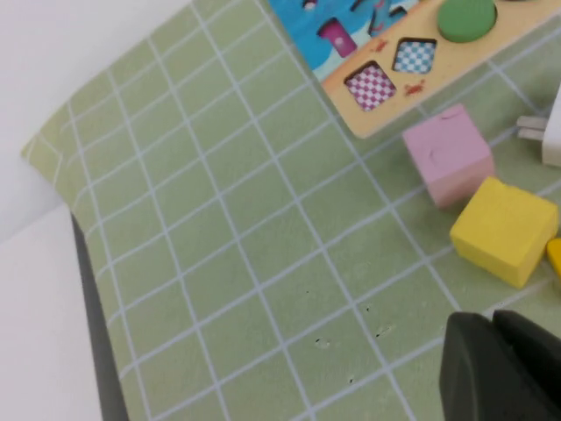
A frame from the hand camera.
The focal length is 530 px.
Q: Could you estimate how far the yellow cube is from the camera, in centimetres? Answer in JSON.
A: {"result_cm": 25.7}
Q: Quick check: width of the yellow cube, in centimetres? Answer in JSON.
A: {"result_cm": 4.4}
